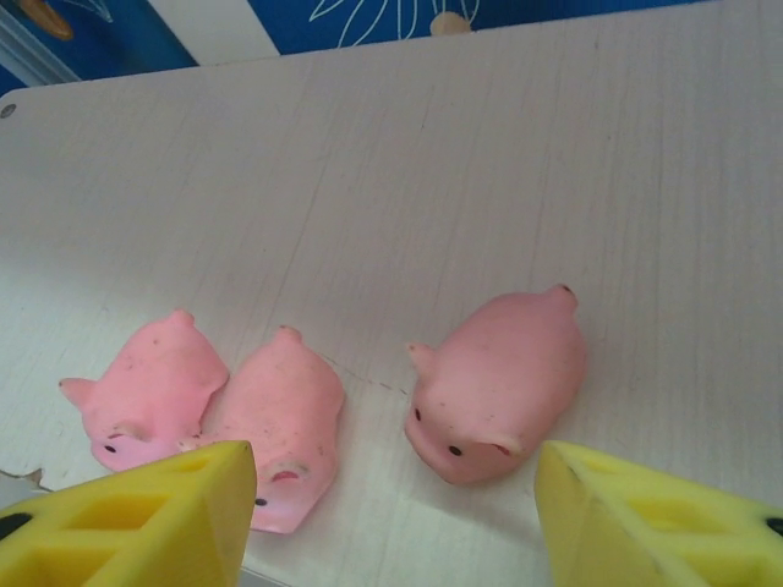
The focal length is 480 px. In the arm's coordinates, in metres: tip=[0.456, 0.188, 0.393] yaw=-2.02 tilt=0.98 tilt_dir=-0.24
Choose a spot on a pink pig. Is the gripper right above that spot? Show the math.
Pink pig: at (496, 385)
Where the gripper would land: (431, 482)
Gap right in the image ≈ 0.020 m
Gap up in the image ≈ 0.015 m
Image right, in the arm's axes = (cos(yaw), sin(yaw)) = (cos(-2.02), sin(-2.02)) = (-0.434, -0.901)
Image up, in the arm's axes = (-sin(yaw), cos(yaw)) = (0.901, -0.434)
Move = gap right · image right + gap up · image up = 0.020 · (-0.434, -0.901) + 0.015 · (0.901, -0.434) = (0.005, -0.025) m
Target = tip + move = (0.456, 0.188) + (0.005, -0.025) = (0.461, 0.163) m
Length of the move = √(0.005² + (-0.025)²) = 0.025 m
Lined up (within 0.02 m)? 0.025 ≥ 0.02, so no
